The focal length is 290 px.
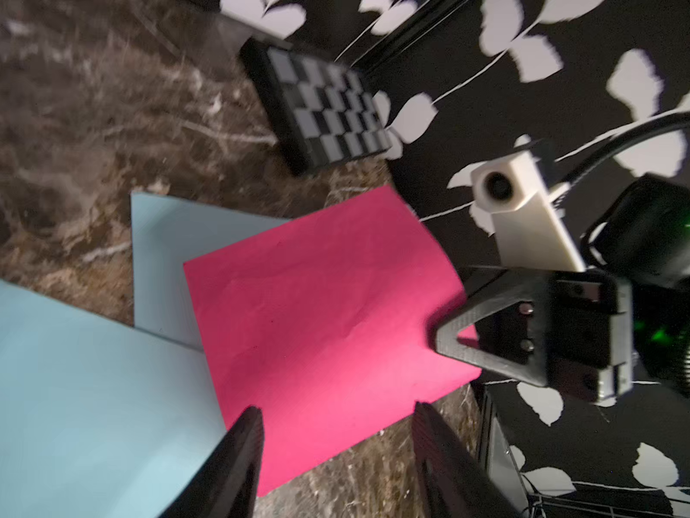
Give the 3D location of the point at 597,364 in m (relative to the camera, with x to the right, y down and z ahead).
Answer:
(0.129, 0.050, 0.155)

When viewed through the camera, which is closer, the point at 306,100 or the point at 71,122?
the point at 71,122

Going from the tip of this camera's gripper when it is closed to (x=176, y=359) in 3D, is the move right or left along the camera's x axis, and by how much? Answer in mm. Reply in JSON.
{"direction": "left", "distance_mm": 109}

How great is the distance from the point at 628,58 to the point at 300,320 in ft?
2.061

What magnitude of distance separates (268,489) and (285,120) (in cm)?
30.6

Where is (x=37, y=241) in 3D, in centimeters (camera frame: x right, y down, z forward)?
(-16.7, -0.9, 15.1)

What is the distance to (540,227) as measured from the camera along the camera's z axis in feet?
0.545

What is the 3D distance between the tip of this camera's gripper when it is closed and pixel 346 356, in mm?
53

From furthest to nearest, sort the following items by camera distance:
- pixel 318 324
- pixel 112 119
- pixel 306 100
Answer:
pixel 306 100
pixel 112 119
pixel 318 324

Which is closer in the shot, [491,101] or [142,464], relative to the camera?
[142,464]

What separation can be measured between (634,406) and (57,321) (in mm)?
859

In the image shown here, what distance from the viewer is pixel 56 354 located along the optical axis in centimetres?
14.7

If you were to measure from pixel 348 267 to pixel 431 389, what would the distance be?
80 mm

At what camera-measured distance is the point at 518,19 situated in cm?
49.4

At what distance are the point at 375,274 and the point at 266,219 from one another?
165 mm

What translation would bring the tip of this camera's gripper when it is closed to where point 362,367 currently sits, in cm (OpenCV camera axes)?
(1.2, 0.4, 5.5)

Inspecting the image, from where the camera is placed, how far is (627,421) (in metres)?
0.593

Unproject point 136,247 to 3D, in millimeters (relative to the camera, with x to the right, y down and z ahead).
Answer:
(-139, -8, 189)

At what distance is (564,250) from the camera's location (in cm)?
16.4

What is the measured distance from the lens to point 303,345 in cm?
14.8

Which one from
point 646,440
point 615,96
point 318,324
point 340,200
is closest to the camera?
point 318,324

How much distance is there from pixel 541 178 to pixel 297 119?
0.829 ft

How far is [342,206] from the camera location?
18.9cm

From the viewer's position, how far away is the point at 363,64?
607 mm

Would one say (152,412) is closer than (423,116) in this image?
Yes

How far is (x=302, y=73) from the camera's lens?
0.358 metres

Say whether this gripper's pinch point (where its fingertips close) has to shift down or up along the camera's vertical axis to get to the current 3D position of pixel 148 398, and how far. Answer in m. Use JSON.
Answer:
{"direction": "down", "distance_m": 0.031}
